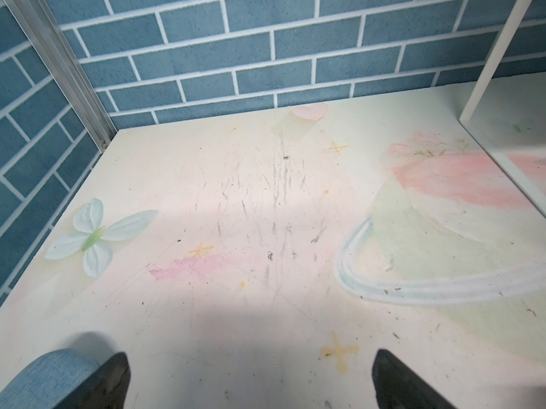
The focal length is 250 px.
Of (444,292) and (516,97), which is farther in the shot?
(516,97)

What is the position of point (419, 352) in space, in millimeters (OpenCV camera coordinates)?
(92, 88, 161)

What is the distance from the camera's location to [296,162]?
0.30 m

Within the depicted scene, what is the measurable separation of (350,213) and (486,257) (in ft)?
0.34

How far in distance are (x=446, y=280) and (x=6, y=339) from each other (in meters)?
0.36

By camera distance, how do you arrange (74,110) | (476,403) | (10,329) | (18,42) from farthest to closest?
1. (74,110)
2. (18,42)
3. (10,329)
4. (476,403)

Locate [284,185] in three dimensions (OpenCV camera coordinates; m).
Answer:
(0.011, -0.018, 0.279)

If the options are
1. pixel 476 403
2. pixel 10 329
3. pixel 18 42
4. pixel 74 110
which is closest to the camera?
pixel 476 403

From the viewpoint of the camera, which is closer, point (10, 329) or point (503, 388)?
point (503, 388)

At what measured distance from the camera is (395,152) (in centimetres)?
29.9

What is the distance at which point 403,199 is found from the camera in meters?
0.25

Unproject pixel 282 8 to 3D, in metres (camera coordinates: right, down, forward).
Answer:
(0.010, -0.248, 0.352)

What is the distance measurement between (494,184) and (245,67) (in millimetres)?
342

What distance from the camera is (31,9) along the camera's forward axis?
1.029 ft

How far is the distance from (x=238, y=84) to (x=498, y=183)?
1.155 feet

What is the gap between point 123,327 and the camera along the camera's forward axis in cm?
18.2

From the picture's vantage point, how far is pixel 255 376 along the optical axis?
15.5 cm

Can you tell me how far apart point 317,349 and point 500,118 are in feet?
1.12

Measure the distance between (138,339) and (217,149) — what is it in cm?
23.5

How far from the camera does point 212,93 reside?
41.6cm

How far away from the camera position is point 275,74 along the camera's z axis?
0.41 metres

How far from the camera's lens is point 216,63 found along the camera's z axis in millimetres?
389

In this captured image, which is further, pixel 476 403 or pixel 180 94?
pixel 180 94
